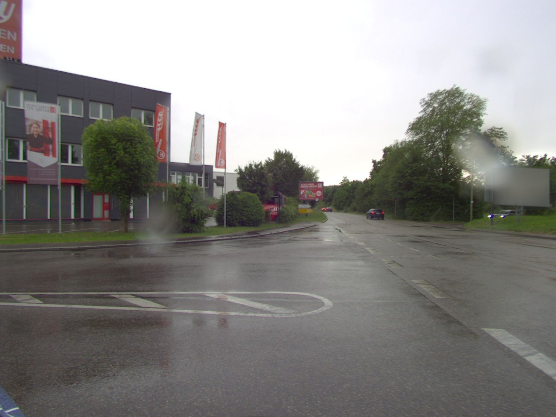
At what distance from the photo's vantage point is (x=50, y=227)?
26.8 metres

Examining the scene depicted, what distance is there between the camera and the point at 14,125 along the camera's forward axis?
25760 millimetres

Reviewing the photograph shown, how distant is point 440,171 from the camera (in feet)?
137

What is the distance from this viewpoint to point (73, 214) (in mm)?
27839

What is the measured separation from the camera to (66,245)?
42.8ft

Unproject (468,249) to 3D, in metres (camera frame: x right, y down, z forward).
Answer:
(6.70, 1.41, 12.67)

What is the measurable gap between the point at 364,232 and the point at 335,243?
808cm

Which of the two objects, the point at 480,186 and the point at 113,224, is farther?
the point at 480,186

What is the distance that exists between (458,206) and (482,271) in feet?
130

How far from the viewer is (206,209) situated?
1979cm

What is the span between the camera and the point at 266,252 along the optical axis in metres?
12.2

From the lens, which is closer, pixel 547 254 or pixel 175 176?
pixel 547 254

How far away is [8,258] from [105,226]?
1621 cm

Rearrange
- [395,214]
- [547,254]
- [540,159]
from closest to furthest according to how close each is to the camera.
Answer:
[547,254]
[540,159]
[395,214]

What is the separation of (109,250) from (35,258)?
2.78 meters

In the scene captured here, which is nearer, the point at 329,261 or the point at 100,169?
the point at 329,261

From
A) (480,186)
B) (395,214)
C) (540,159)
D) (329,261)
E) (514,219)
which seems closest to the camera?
(329,261)

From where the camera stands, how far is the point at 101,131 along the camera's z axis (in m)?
16.8

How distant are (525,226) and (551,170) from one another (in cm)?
1149

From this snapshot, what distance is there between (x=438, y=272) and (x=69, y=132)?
98.1 feet

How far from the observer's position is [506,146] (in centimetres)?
4213

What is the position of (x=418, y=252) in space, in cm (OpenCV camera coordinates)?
(459, 141, 1164)

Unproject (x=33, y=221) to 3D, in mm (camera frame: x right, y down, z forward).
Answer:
(-19119, 975, 26057)
